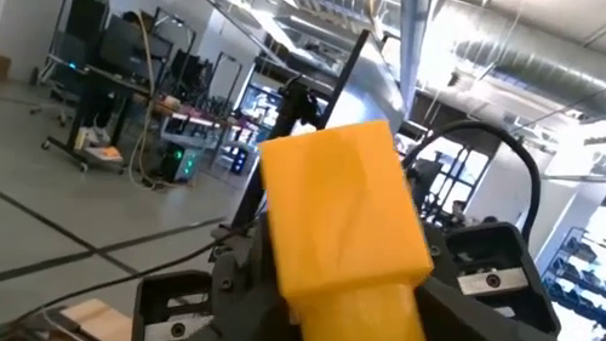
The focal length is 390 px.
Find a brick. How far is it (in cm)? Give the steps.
Position in the image: (349, 257)
Opposite edges: (277, 275), (426, 245)
Span in pixels = sqrt((426 - 277)^2 + (275 - 245)^2) = 152 px
Actual span ≈ 3.3 cm
Distance from the camera = focal length * actual span / span in pixels = 390 * 3.3 / 152 = 8.5 cm
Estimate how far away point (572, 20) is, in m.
3.336
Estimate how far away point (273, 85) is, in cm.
549.9
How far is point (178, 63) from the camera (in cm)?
501.3
